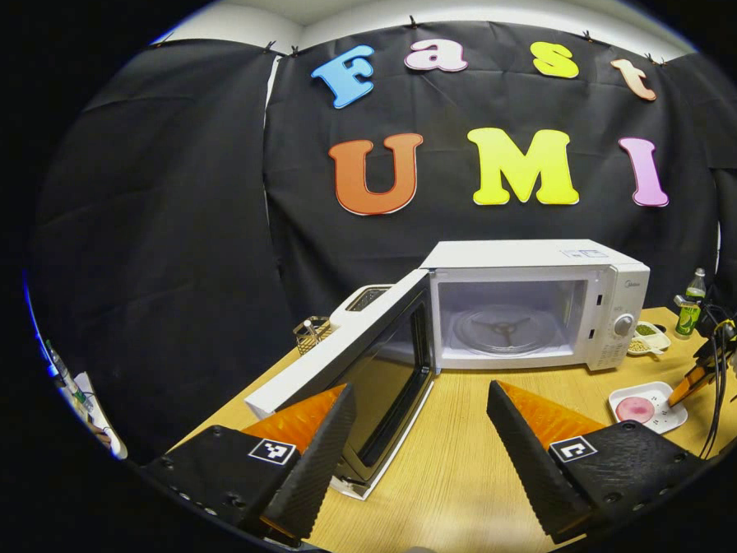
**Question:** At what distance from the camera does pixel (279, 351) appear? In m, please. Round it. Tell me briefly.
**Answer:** Roughly 0.91 metres.

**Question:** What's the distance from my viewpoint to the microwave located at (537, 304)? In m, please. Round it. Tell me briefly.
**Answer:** 0.52 metres from the camera.

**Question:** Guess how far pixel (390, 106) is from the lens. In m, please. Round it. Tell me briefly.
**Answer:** 0.69 metres, roughly.

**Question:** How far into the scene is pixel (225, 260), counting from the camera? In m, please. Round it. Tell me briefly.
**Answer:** 0.75 metres or so.

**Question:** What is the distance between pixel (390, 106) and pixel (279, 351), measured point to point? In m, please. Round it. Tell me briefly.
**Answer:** Close to 1.03 metres.

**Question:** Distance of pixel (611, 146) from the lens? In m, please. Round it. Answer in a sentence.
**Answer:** It's roughly 0.47 metres from the lens.

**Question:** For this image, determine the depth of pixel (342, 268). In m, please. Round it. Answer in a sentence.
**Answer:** That's 0.85 metres.

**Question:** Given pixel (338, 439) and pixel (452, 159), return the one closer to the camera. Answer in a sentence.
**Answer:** Pretty sure it's pixel (338, 439).

